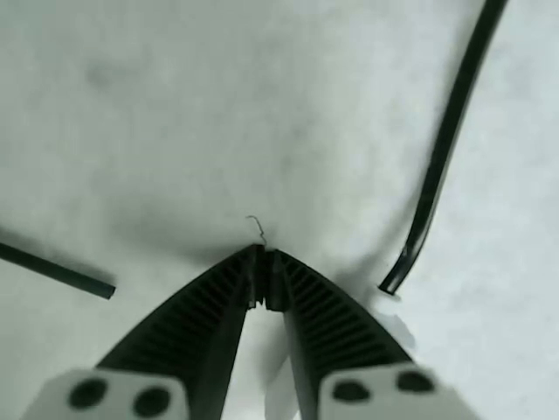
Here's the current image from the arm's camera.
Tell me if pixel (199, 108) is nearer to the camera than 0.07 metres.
No.

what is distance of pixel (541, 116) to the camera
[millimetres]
138

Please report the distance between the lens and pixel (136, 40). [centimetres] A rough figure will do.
12

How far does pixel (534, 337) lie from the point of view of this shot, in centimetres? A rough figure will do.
17

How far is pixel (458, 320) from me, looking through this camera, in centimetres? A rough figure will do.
16

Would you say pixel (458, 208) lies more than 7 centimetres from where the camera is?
Yes.

